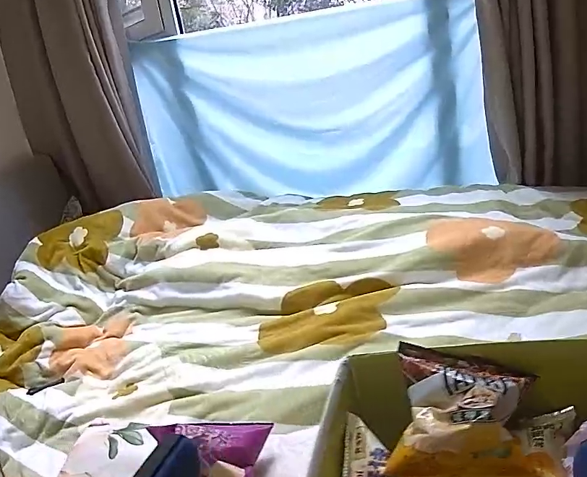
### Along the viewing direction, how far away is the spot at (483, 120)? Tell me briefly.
About 1.26 meters.

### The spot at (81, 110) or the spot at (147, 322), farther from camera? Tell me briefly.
The farther one is the spot at (81, 110).

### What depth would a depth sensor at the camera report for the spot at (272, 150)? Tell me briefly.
About 1.47 meters.

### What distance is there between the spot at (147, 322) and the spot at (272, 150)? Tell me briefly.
Roughly 0.75 meters in a straight line.

